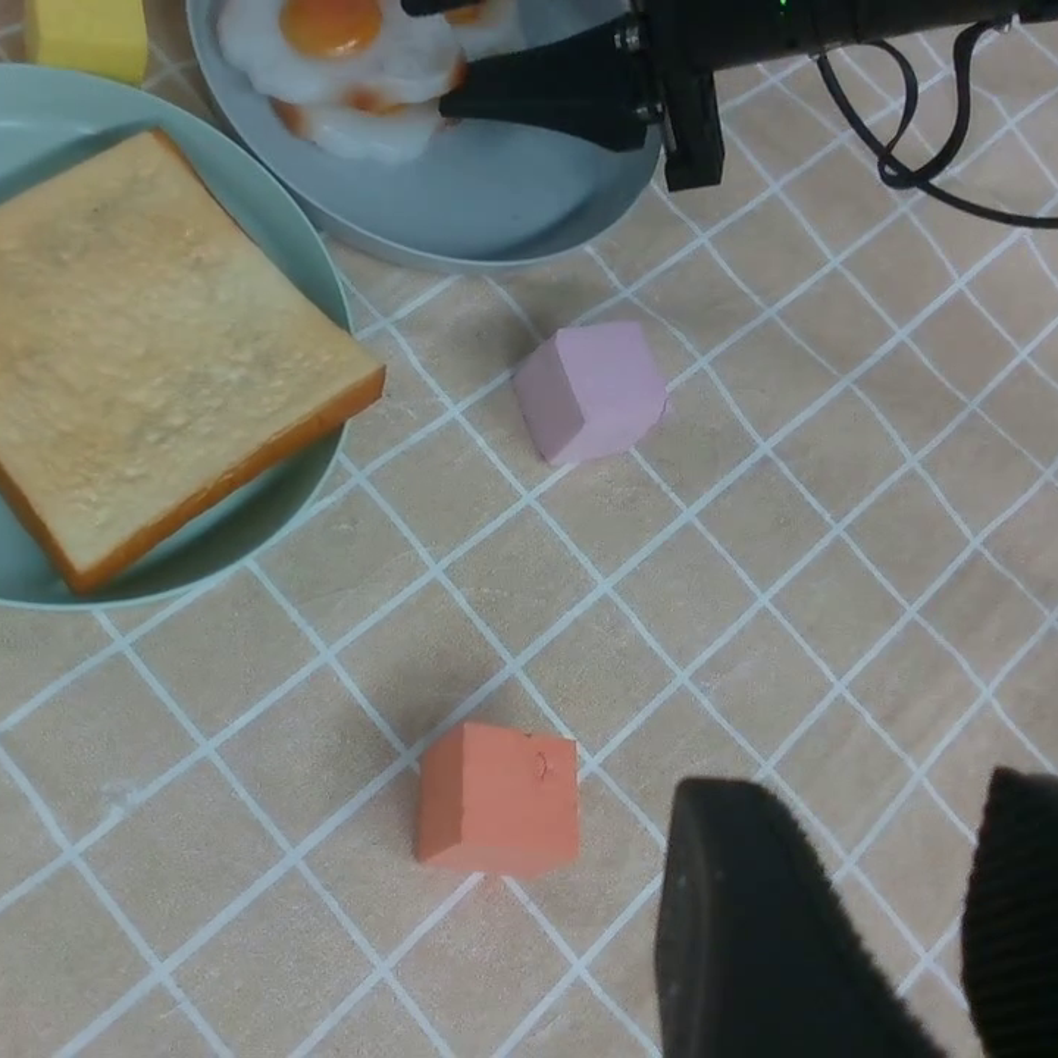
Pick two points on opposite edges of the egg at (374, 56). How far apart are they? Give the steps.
Real size: about 8.7 cm
Edge pixels: (224, 56), (463, 56)
Size in pixels = 463 - 224 = 239 px
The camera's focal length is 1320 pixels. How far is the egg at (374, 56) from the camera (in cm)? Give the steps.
Depth = focal length * real size / size in pixels = 1320 * 8.7 / 239 = 48.1 cm
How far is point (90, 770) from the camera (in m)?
0.374
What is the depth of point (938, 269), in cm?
56.8
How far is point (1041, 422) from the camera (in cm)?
55.0
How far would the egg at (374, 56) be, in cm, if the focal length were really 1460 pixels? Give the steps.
Depth = focal length * real size / size in pixels = 1460 * 8.7 / 239 = 53.1 cm
